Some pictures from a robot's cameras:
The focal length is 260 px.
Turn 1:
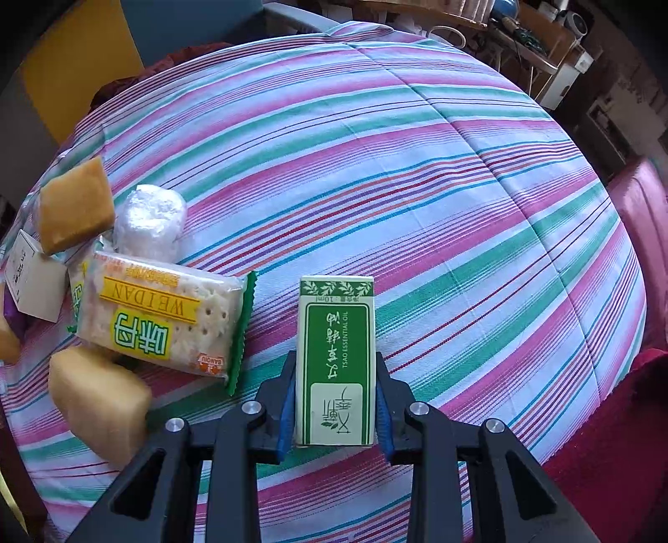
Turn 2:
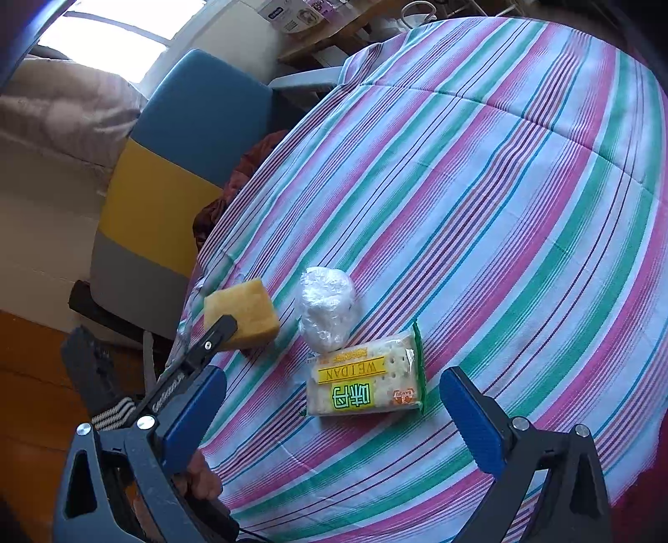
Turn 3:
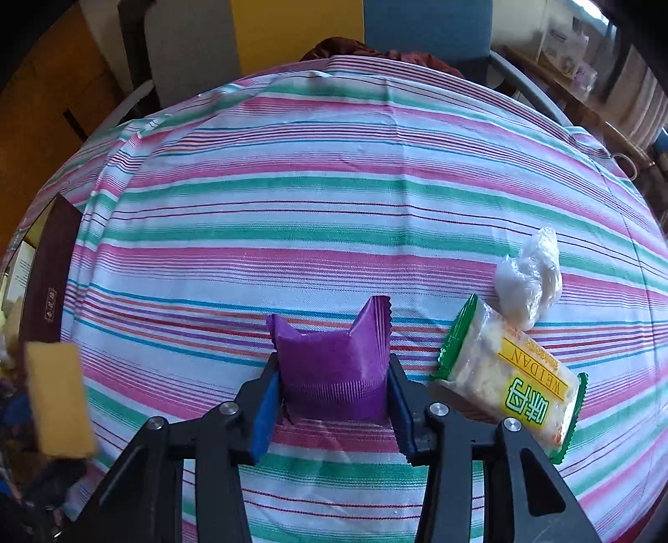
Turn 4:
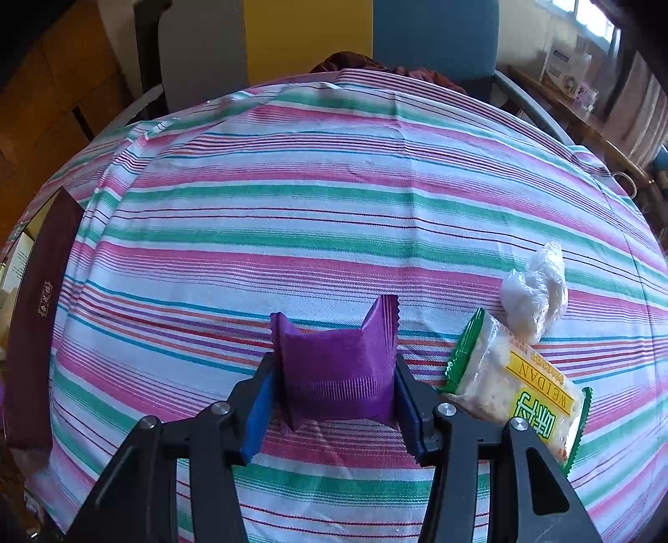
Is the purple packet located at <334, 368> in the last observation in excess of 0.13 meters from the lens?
no

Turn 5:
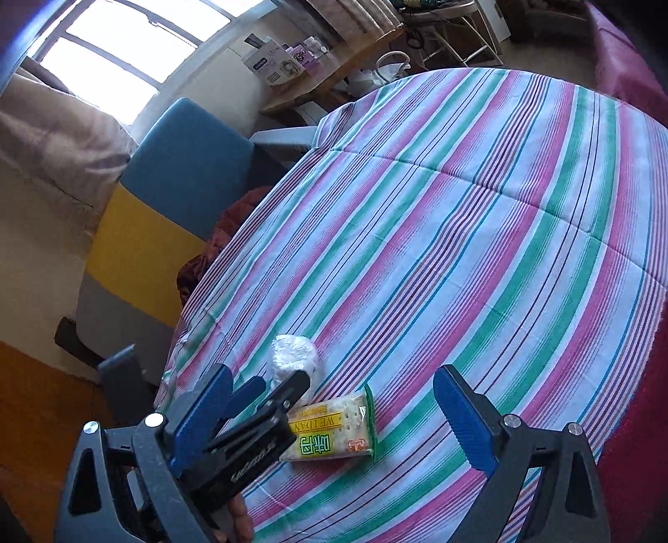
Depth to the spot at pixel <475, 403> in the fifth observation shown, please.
0.077 meters

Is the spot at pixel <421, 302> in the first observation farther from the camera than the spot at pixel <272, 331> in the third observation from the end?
yes

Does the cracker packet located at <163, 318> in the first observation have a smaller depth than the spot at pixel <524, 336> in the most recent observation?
yes

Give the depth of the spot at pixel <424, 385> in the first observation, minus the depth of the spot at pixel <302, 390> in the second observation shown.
-0.099 meters

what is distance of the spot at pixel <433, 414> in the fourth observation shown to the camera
0.076 meters

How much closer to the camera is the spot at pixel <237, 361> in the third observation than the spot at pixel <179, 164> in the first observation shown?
0.034 meters

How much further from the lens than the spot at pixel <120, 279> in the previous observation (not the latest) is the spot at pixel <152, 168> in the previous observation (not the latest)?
0.051 meters

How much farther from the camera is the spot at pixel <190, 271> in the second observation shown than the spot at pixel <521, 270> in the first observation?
0.744 meters

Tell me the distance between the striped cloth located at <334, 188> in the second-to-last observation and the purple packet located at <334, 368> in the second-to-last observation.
0.131 meters

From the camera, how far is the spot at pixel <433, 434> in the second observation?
0.138 meters

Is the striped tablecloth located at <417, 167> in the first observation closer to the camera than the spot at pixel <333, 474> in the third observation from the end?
no

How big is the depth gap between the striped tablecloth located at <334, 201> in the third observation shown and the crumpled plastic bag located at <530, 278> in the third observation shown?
0.058 meters

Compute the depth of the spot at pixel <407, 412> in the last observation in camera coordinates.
0.168 meters

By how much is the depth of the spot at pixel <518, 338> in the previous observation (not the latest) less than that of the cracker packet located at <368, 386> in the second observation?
0.052 meters

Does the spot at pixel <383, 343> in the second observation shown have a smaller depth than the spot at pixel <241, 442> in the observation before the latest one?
no

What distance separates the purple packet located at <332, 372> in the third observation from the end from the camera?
0.094 meters

